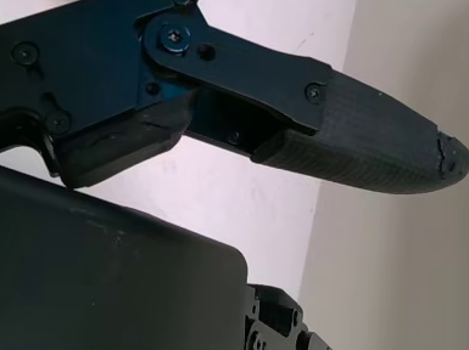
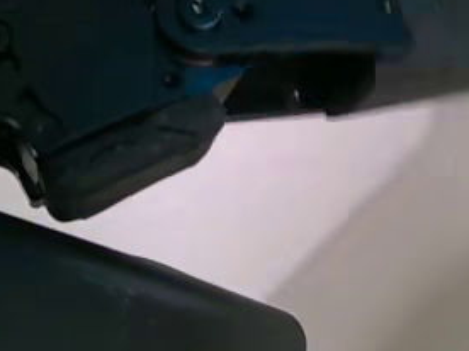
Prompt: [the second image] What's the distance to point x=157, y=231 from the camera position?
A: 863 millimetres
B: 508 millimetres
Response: B

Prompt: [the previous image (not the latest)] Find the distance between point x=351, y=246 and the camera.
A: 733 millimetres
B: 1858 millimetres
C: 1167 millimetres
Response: A

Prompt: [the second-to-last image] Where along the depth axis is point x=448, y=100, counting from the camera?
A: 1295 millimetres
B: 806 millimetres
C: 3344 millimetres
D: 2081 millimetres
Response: B

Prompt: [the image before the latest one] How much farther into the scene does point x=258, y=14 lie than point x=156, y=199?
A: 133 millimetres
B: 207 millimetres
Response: A

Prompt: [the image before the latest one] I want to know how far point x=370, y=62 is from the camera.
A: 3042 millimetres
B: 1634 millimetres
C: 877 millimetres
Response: C

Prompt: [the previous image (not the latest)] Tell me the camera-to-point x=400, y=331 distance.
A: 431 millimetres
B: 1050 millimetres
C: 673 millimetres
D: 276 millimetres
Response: C

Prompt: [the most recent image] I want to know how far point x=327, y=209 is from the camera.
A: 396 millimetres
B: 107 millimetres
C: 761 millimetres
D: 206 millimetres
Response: C

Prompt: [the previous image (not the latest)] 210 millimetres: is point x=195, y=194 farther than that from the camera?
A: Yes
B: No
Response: A

